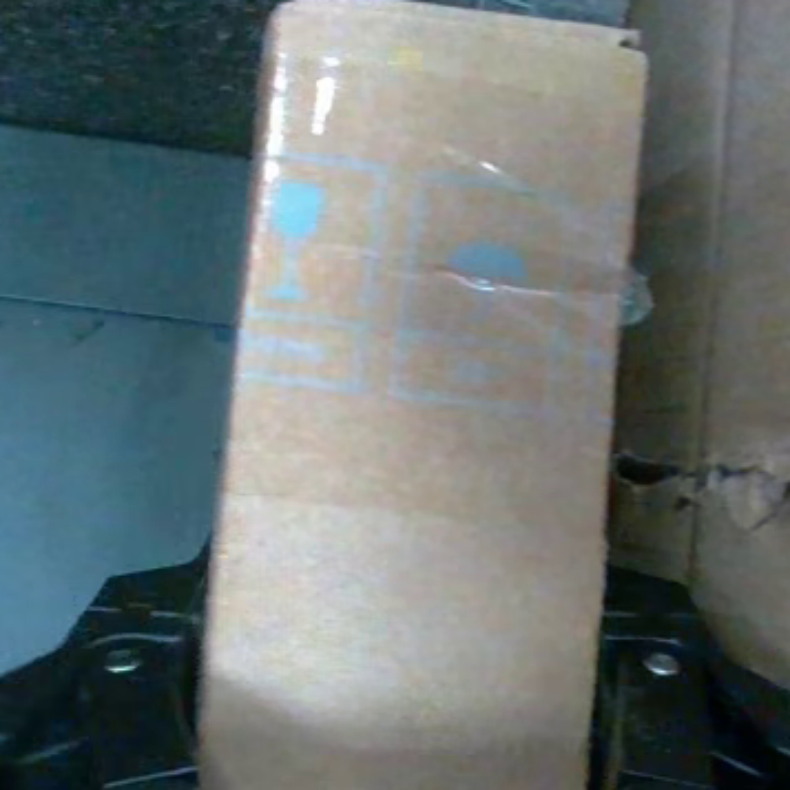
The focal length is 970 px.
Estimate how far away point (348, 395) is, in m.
0.117
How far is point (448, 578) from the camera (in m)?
0.116
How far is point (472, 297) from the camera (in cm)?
11.8
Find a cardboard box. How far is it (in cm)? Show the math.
Pixel: (408, 549)
Edges: (223, 475), (605, 508)
Size in the image = √((605 − 223)² + (508 − 475)²) = 383 px
Real size ≈ 4.6 cm
Depth = focal length × real size ÷ size in the image = 970 × 4.6 ÷ 383 = 11.7 cm
